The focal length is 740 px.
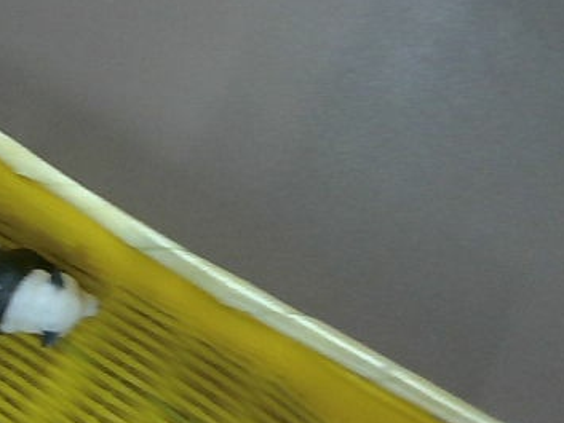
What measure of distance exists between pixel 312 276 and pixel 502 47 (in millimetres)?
134

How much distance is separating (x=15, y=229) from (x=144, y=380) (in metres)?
0.08

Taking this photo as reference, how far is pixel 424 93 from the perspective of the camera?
0.34 metres

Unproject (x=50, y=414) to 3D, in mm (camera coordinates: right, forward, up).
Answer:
(-94, 297, -83)

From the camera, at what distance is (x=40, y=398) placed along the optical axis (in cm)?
29.7

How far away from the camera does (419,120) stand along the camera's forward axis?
0.33 metres

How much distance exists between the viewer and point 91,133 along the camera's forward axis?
0.33 m

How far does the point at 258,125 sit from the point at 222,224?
47mm

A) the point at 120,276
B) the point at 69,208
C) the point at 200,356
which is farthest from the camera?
the point at 200,356

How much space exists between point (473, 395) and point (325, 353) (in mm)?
116

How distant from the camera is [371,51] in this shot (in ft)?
1.10

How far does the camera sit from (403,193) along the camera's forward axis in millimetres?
328

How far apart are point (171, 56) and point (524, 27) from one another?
0.16 m

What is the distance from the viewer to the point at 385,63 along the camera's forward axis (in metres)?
0.34

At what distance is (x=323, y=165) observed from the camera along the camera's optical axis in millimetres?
329

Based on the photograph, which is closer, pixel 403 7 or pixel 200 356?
pixel 200 356

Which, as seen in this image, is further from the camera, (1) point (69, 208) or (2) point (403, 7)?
(2) point (403, 7)

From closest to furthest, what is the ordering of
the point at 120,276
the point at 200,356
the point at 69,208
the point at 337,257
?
the point at 69,208 → the point at 120,276 → the point at 200,356 → the point at 337,257

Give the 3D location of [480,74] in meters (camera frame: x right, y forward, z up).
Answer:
(0.087, 0.337, 0.061)

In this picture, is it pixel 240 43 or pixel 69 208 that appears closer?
pixel 69 208

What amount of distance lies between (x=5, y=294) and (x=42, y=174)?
68 mm

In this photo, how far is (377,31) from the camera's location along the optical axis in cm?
33.8

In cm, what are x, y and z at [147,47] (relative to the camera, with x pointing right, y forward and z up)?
(-6.2, 33.3, 7.6)
